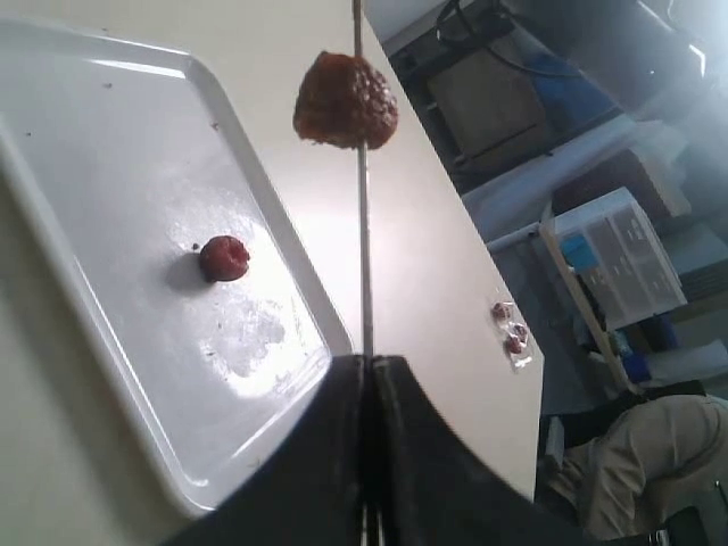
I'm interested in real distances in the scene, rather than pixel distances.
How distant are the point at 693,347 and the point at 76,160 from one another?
83.70 inches

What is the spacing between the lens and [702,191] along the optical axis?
2161 mm

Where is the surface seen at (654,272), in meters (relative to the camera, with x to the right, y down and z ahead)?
(0.872, 0.075, 1.685)

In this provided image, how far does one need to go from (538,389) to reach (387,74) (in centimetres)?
52.0

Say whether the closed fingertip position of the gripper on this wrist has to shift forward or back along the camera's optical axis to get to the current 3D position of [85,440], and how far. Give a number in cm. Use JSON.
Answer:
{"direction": "forward", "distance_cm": 10.4}

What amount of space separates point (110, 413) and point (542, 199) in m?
2.073

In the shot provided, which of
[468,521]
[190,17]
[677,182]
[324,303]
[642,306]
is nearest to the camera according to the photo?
[468,521]

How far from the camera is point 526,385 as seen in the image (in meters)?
0.780

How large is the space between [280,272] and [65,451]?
0.616ft

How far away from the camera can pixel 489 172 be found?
7.934ft

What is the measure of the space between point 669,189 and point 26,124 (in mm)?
2292

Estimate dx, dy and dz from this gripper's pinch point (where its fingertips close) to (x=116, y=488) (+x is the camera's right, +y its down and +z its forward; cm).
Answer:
(-10.0, 6.4, 10.6)

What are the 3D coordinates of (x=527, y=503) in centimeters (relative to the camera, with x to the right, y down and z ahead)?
(1.9, 3.0, 6.6)

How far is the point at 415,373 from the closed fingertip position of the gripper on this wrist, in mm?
393

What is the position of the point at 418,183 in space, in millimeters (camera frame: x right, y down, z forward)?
(75, -86, 754)

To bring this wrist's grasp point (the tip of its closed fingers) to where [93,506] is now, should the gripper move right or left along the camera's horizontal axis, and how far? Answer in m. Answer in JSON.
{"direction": "left", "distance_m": 0.104}

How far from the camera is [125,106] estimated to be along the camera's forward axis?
0.323m

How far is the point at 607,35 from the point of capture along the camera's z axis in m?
0.361

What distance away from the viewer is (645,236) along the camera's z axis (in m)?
1.675

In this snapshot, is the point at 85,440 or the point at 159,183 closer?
the point at 85,440

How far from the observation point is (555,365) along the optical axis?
6.579 feet

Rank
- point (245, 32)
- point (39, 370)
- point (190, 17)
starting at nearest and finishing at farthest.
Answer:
1. point (39, 370)
2. point (190, 17)
3. point (245, 32)

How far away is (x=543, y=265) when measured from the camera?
196.9 cm

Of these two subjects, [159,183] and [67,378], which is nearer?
[67,378]

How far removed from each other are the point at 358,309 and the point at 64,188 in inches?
9.95

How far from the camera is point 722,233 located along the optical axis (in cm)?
217.1

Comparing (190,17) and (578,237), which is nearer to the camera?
(190,17)
